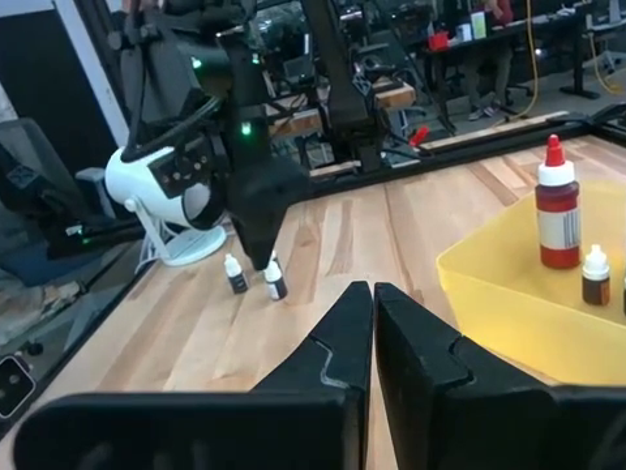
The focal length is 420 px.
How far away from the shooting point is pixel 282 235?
63.9 centimetres

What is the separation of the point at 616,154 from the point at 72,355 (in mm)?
742

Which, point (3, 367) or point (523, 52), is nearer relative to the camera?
point (3, 367)

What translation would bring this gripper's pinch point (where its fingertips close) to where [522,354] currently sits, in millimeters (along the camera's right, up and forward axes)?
(131, -66, 182)

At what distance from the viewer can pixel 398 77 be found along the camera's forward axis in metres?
2.01

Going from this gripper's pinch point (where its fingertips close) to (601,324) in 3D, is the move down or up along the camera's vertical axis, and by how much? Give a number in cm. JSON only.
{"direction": "down", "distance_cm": 3.0}

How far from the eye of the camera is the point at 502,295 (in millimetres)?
272

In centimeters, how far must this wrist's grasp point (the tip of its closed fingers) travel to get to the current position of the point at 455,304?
23.7

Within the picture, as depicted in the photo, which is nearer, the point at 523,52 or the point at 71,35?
the point at 71,35

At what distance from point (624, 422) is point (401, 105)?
1.68 metres

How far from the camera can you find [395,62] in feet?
8.05

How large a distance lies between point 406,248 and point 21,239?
2.31 meters

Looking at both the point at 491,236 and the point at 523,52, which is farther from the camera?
the point at 523,52

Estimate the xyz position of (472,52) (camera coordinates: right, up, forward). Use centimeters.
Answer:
(143.7, 163.5, 370.6)

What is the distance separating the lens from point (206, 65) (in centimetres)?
32.4

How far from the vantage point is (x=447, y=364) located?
0.06 metres

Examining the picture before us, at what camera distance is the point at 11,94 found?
268.4 cm

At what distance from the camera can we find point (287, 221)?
685 mm

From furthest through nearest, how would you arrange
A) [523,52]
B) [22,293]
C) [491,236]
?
[523,52] > [22,293] > [491,236]

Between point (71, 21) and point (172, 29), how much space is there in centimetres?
309.8

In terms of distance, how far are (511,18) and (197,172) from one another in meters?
4.05

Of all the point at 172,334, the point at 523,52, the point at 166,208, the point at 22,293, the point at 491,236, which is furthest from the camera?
the point at 523,52

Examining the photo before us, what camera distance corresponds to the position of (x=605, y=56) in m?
4.44

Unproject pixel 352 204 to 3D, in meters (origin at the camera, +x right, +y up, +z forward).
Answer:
(0.065, 0.049, 0.680)

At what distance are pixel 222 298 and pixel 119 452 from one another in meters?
0.49

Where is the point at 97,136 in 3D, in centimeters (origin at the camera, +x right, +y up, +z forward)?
(-144.0, 66.0, 291.3)

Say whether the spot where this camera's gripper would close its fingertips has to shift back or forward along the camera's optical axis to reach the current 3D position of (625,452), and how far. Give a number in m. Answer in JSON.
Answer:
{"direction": "back", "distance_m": 0.074}
